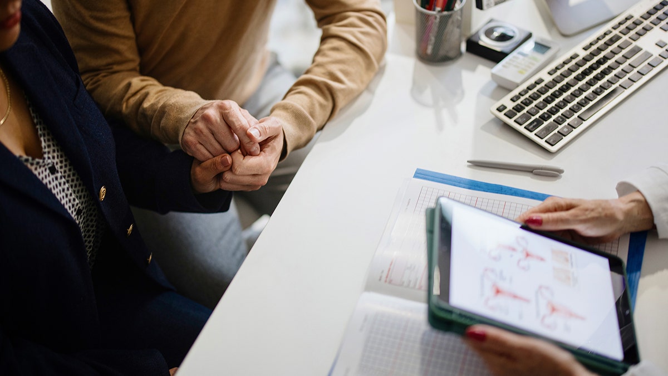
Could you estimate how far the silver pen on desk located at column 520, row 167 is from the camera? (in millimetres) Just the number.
959
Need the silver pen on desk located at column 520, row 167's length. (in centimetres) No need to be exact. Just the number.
13
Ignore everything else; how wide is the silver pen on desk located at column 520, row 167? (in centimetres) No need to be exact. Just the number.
1
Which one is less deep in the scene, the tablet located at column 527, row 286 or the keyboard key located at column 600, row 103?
tablet
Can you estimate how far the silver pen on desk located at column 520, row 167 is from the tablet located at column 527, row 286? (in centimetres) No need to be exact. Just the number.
22
